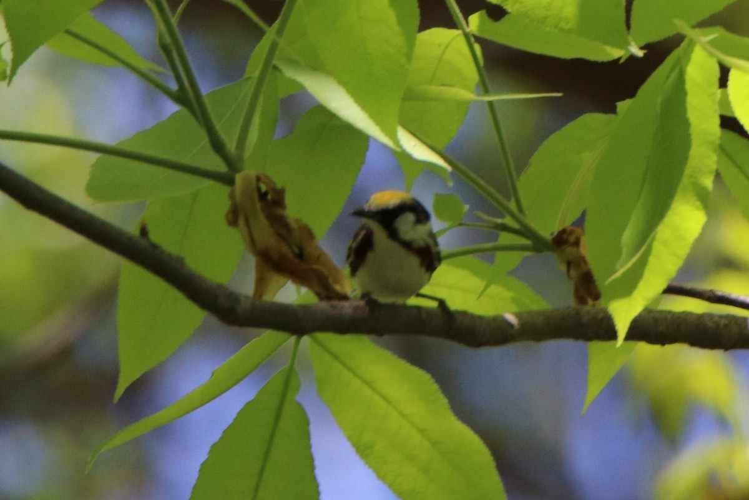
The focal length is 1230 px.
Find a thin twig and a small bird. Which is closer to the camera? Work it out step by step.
Thin twig: pixel (490, 195), depth: about 45.8 cm
Small bird: pixel (392, 249), depth: about 57.8 cm
Comparison: 45.8 < 57.8
Closer: thin twig
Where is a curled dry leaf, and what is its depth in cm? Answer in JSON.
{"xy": [280, 241], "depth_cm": 42.5}
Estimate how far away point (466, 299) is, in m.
0.512
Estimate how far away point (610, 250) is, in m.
0.402
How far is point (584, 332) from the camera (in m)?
0.459
